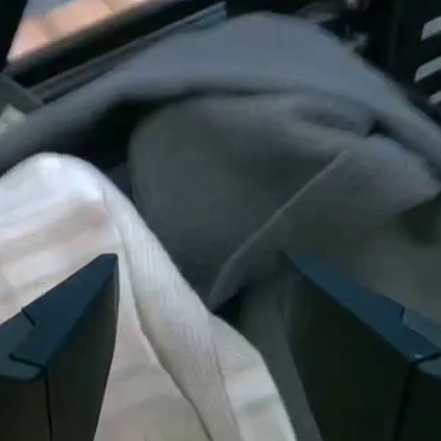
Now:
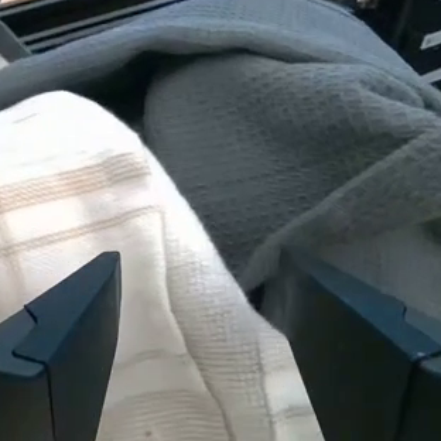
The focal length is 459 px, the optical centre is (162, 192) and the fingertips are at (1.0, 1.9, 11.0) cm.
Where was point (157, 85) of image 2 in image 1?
[137, 130]
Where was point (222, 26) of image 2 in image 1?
[184, 72]
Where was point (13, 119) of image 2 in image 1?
[10, 185]
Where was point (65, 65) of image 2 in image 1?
[57, 122]
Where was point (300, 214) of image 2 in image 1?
[253, 233]
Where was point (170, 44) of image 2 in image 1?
[141, 94]
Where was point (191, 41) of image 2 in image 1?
[158, 89]
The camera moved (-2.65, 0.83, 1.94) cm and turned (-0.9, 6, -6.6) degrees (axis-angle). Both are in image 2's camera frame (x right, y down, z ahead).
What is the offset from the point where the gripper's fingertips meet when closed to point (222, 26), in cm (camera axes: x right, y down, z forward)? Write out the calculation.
Same point in image 1: (184, 72)
Lens distortion: small
Without the rotation = (184, 72) rotated by (0.9, -6, 6.6) degrees = (150, 65)
Parallax in x = 150 − 222 = -72 px
Pixels from centre = 150 − 162 = -12 px
Depth = (focal length × move right − pixels from centre × move ahead) / parallax = (459 × (-2.65) − (-12) × 1.94) / (-72) = (-1216.35 − (-23.28)) / (-72) = -1193.07 / (-72) = 16.6 cm
Right of the camera = (x − centre x) × depth / focal length = (222 − 162) × 16.6 / 459 = 2.2 cm
Down from the camera = (y − centre y) × depth / focal length = (26 − 192) × 16.6 / 459 = -6.0 cm
From the fingertips = (right, down, depth) − fingertips = (2.2, -6.0, 16.6) − (1.0, 1.9, 11.0) = (1.2, -7.9, 5.6) cm
Between the fingers? no
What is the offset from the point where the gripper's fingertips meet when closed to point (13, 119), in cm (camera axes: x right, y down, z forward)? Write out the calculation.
Same point in image 1: (10, 185)
Lens distortion: small
Without the rotation = (10, 185) rotated by (0.9, -6, 6.6) degrees = (-43, 156)
Parallax in x = -43 − 13 = -56 px
Pixels from centre = -43 − 162 = -205 px
Depth = (focal length × move right − pixels from centre × move ahead) / parallax = (459 × (-2.65) − (-205) × 1.94) / (-56) = (-1216.35 − (-397.7)) / (-56) = -818.65 / (-56) = 14.6 cm
Right of the camera = (x − centre x) × depth / focal length = (13 − 162) × 14.6 / 459 = -4.7 cm
Down from the camera = (y − centre y) × depth / focal length = (119 − 192) × 14.6 / 459 = -2.3 cm
From the fingertips = (right, down, depth) − fingertips = (-4.7, -2.3, 14.6) − (1.0, 1.9, 11.0) = (-5.7, -4.2, 3.6) cm
Between the fingers? no
